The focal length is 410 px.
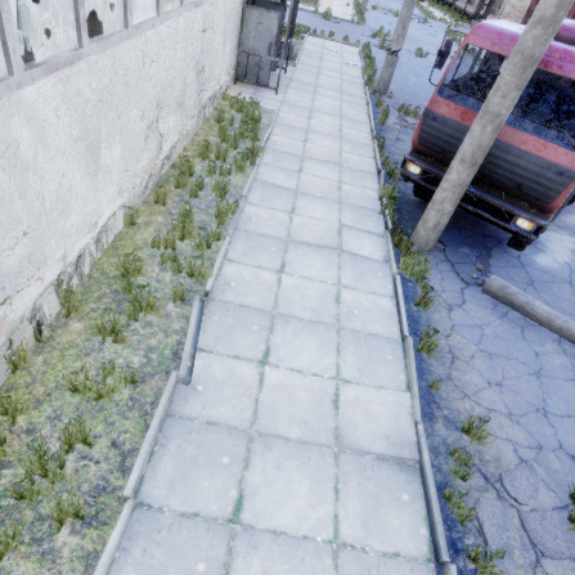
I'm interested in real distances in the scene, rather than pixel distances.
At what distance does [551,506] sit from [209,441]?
400cm

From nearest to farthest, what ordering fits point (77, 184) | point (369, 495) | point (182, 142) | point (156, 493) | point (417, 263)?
point (156, 493) < point (369, 495) < point (77, 184) < point (417, 263) < point (182, 142)

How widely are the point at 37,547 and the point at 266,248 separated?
521 cm

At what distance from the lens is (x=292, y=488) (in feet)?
14.0

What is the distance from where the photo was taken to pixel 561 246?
32.5ft

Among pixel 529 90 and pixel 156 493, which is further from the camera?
pixel 529 90

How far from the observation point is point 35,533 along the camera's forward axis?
351cm

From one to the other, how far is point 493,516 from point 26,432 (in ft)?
16.4

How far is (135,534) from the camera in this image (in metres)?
3.66

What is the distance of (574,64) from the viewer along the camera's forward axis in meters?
6.60

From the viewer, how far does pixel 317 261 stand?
7.41 metres

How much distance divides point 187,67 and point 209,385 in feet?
22.8

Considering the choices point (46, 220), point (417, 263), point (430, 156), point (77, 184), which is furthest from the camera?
point (430, 156)

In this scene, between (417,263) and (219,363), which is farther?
(417,263)

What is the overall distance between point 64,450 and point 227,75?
1210 cm

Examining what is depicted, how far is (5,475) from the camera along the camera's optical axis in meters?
3.80

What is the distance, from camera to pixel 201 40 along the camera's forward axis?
30.5 feet

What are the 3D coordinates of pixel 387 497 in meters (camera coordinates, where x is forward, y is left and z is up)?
(4.41, -1.08, -2.27)

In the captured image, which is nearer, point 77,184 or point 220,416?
point 220,416

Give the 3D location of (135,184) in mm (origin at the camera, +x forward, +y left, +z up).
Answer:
(7179, 2651, 1785)

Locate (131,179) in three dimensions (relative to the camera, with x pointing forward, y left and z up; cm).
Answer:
(695, 263, 182)

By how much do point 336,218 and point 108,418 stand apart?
236 inches

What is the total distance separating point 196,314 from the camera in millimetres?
5677
